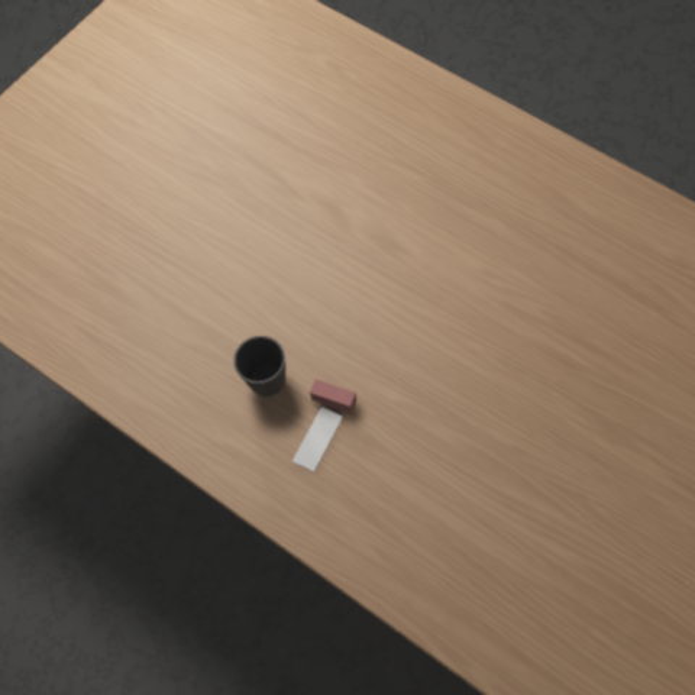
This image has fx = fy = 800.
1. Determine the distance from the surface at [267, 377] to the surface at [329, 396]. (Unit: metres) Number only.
0.11
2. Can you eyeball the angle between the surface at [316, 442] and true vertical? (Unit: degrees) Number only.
90
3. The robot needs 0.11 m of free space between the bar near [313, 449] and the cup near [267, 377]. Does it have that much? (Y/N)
N
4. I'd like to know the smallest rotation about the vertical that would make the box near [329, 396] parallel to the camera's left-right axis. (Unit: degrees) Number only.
21
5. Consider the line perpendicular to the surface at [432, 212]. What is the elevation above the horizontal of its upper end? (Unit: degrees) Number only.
90
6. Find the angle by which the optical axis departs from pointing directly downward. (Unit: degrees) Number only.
23
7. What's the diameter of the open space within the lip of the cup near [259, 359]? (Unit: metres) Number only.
0.07
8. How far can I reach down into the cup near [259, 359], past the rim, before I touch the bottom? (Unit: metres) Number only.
0.08
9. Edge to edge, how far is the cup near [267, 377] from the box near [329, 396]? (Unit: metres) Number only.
0.04
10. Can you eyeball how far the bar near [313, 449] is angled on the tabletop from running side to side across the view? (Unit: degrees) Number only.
63
